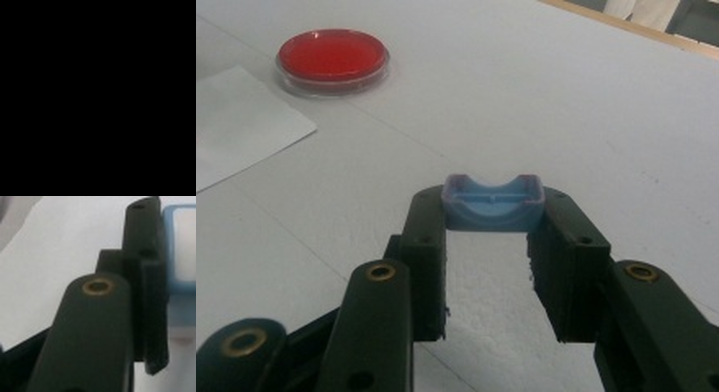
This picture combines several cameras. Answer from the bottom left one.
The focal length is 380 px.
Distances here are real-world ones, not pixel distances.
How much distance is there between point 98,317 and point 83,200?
88 mm

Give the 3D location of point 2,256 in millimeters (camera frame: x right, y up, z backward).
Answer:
(-34, 14, -147)

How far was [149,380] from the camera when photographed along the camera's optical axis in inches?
4.89

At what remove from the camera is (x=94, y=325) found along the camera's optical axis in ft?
0.228

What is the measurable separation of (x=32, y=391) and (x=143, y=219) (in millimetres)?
58

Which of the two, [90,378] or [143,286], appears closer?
[90,378]

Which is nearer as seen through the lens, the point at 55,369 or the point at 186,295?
the point at 55,369

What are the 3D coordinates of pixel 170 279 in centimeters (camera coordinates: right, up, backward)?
(1.8, 0.4, -9.6)

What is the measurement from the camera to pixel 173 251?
98mm

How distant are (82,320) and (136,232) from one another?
3.4cm

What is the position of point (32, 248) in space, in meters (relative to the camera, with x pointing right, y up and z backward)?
(-0.023, 0.017, -0.146)

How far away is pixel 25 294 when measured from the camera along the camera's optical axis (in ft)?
0.461

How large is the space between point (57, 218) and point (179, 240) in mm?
64

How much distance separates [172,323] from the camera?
11.0 cm

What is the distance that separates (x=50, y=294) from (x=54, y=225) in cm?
2.7

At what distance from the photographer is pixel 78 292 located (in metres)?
0.079

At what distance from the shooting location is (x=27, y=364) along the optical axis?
0.260ft

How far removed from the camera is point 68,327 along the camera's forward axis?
70 millimetres

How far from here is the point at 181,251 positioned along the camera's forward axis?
3.85 inches
